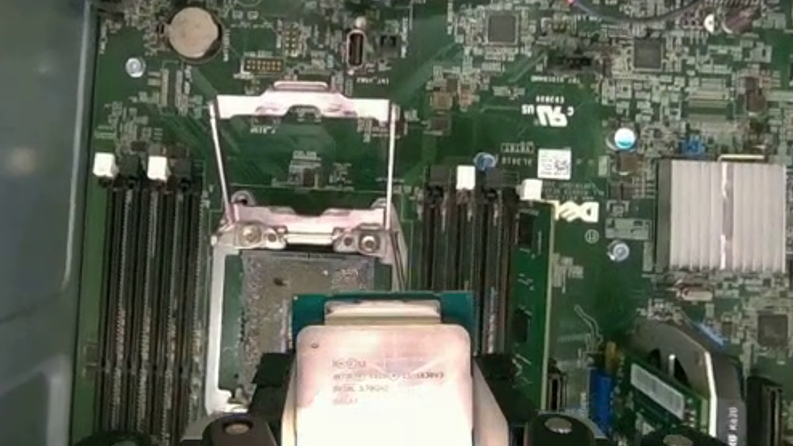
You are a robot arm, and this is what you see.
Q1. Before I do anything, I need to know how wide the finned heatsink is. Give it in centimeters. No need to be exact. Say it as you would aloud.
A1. Five centimetres

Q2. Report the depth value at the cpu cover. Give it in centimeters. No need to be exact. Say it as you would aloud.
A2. Twenty-five centimetres

